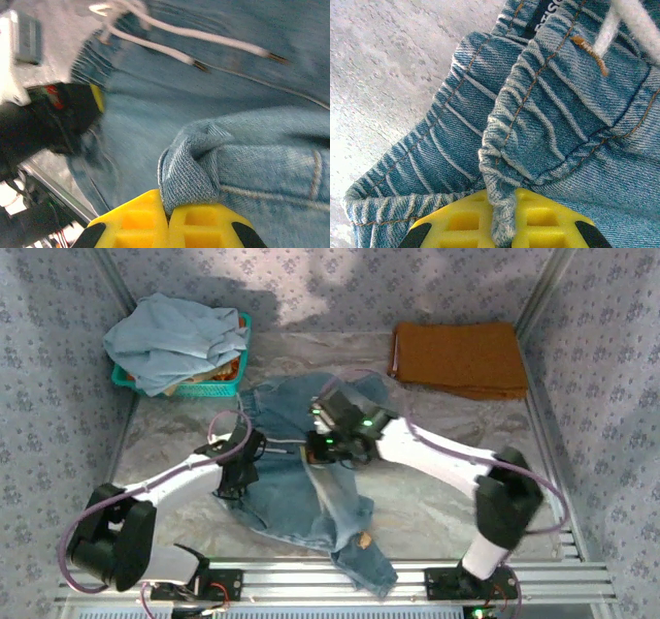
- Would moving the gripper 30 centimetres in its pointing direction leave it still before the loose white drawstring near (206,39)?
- no
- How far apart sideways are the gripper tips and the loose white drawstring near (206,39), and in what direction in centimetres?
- right 4 centimetres
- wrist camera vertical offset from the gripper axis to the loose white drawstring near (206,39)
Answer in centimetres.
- up 6 centimetres
